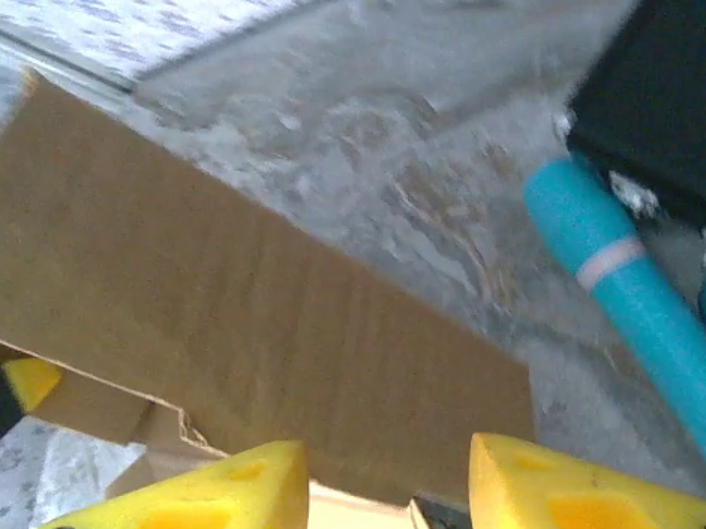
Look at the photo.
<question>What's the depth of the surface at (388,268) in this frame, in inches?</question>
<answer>16.5 inches or so.</answer>
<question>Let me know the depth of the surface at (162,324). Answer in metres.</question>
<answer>Roughly 0.119 metres.</answer>
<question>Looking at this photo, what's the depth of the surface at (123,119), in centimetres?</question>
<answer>74.9 centimetres or so.</answer>
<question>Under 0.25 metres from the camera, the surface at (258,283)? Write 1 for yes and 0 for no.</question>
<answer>1</answer>
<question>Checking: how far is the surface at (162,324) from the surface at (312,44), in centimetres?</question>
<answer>Close to 46.5 centimetres.</answer>
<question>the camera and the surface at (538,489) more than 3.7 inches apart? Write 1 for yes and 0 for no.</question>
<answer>0</answer>
